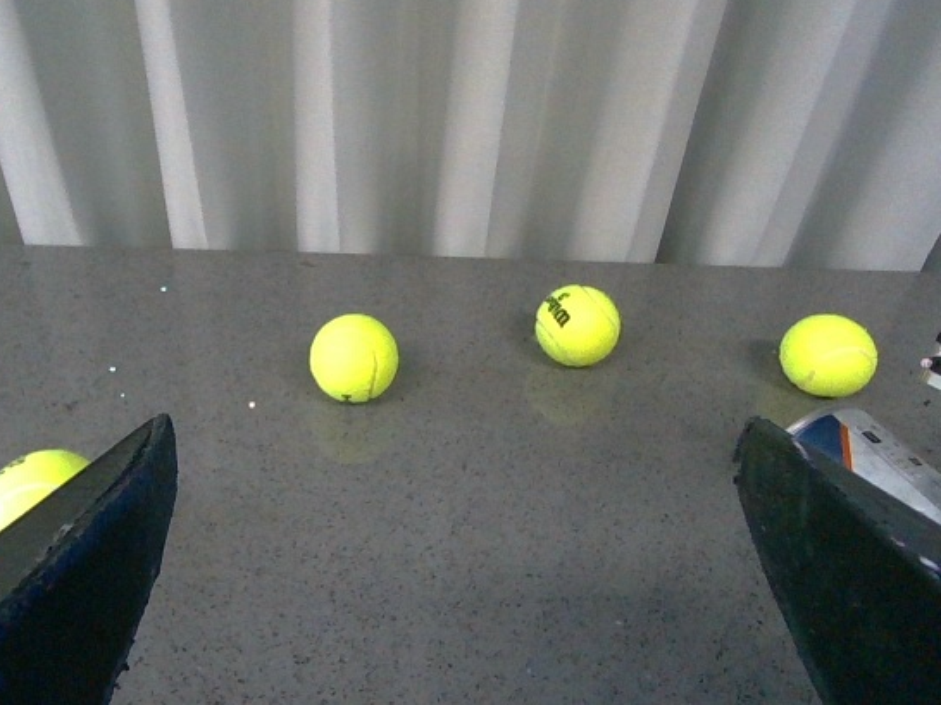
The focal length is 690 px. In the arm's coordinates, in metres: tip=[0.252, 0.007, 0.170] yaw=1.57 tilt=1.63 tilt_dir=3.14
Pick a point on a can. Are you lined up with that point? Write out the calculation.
Can: pixel (872, 455)
Spot straight below the gripper: below the image
Gap right in the image ~ 0.287 m
Gap up in the image ~ 0.240 m
Image right, in the arm's axes = (cos(yaw), sin(yaw)) = (cos(1.57), sin(1.57)) = (0.001, 1.000)
Image up, in the arm's axes = (-sin(yaw), cos(yaw)) = (-1.000, 0.001)
Move = gap right * image right + gap up * image up = 0.287 * (0.001, 1.000) + 0.240 * (-1.000, 0.001) = (-0.240, 0.287) m
New position = tip + move = (0.252, 0.007) + (-0.240, 0.287) = (0.012, 0.294) m
Distance to move = sqrt((-0.240)**2 + 0.287**2) = 0.374 m
Lined up (within 0.02 m)? 0.374 >= 0.02, so no
